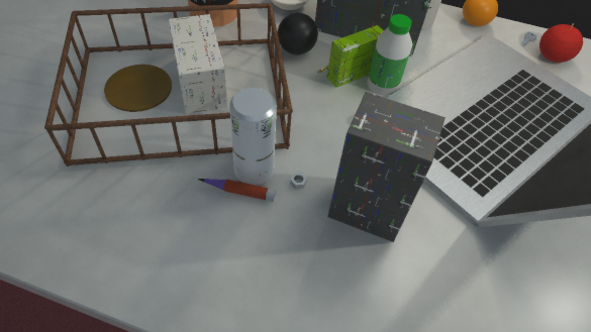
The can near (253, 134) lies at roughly 52.8 centimetres from the camera.
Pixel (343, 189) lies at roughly 53.6 centimetres from the camera.
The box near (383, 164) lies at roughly 47.7 centimetres from the camera.
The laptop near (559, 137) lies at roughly 68.5 centimetres from the camera.
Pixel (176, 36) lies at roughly 66.8 centimetres from the camera.
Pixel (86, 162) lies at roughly 61.5 centimetres from the camera.
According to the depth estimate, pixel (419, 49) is 80.5 centimetres from the camera.
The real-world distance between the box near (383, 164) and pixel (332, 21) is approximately 40.1 centimetres.
